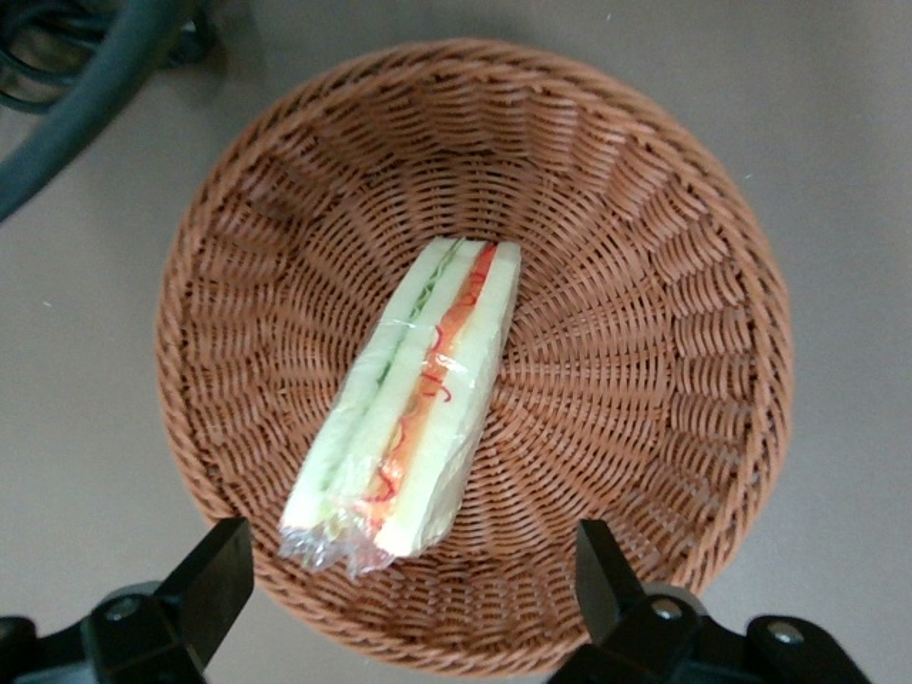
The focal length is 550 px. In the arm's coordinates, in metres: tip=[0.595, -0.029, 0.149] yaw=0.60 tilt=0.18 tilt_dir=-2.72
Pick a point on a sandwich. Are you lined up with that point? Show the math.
Sandwich: pixel (408, 408)
Where the gripper would land: (447, 474)
Error right in the picture: about -0.016 m
Error up in the picture: about 0.024 m
Picture right, in the arm's axes = (cos(yaw), sin(yaw)) = (cos(0.60), sin(0.60)) = (0.825, 0.565)
Picture up, in the arm's axes = (-sin(yaw), cos(yaw)) = (-0.565, 0.825)
Move = error right * picture right + error up * picture up = -0.016 * (0.825, 0.565) + 0.024 * (-0.565, 0.825) = (-0.027, 0.011) m
Target = tip + move = (0.595, -0.029) + (-0.027, 0.011) = (0.568, -0.018) m
Length of the move = sqrt((-0.027)^2 + 0.011^2) = 0.029 m
Lined up (within 0.02 m)? 0.029 >= 0.02, so no
